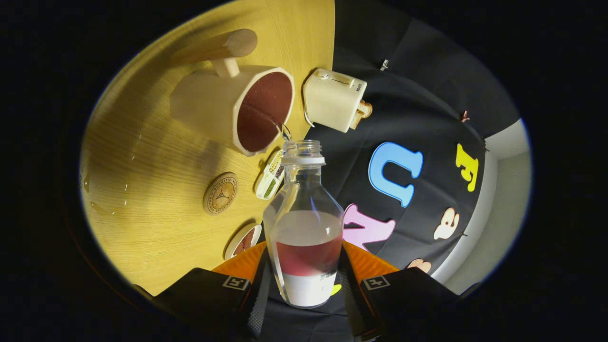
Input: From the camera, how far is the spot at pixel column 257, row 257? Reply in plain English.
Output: Roughly 10.4cm from the viewpoint.
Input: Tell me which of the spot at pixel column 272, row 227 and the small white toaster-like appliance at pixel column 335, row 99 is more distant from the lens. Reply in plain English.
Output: The small white toaster-like appliance at pixel column 335, row 99.
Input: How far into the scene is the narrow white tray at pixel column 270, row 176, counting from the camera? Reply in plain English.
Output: 39.6cm from the camera.
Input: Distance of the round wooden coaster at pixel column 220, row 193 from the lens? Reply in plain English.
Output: 23.2cm from the camera.
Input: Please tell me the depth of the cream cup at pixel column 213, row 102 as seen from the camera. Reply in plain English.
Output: About 7.3cm.
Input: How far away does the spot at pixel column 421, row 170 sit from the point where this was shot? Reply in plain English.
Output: Approximately 70.9cm.
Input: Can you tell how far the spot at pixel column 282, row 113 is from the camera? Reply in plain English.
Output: That's 13.6cm.
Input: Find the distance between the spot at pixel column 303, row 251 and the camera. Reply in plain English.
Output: Roughly 9.0cm.
